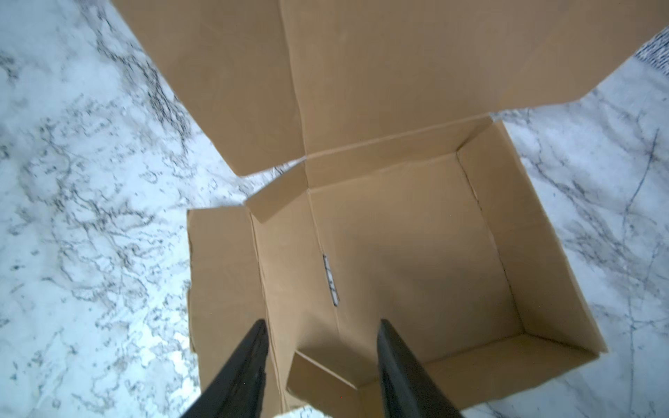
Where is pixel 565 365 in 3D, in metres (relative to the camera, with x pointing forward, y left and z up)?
(0.148, -0.152, -0.096)

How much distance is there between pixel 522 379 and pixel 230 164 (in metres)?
0.217

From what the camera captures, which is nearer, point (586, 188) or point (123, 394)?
point (123, 394)

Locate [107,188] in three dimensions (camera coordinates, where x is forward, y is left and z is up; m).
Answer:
(0.211, 0.197, 0.012)

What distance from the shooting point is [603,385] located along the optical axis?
0.600 feet

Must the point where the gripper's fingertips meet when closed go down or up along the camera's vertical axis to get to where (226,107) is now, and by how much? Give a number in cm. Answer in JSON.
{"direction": "up", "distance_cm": 8.8}

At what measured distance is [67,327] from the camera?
0.590 feet

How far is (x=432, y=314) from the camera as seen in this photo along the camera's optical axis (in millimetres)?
192

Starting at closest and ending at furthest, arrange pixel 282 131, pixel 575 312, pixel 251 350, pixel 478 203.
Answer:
pixel 251 350 < pixel 282 131 < pixel 575 312 < pixel 478 203

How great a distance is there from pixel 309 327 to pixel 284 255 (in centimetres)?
5.7

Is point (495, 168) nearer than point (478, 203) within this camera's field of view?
Yes

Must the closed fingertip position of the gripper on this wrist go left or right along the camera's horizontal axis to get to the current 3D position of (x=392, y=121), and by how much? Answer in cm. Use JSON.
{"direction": "right", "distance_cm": 4.2}

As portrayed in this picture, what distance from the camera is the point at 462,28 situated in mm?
96

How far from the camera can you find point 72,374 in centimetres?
17.2

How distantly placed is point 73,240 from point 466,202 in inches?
13.68

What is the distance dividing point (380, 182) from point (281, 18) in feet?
0.541

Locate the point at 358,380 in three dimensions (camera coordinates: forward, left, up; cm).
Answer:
(17.7, -2.5, -12.6)

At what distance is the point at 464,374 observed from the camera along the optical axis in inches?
6.37

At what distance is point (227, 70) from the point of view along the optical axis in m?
0.085

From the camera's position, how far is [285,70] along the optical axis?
0.093 m

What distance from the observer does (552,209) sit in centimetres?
22.2

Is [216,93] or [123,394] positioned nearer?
[216,93]

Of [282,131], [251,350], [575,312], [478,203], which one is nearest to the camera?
[251,350]

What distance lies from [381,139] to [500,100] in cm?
8.3

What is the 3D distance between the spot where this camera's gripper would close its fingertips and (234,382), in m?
0.040

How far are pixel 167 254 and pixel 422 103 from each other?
0.221m

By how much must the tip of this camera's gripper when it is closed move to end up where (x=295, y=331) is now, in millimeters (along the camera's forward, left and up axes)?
(90, 25, -44)
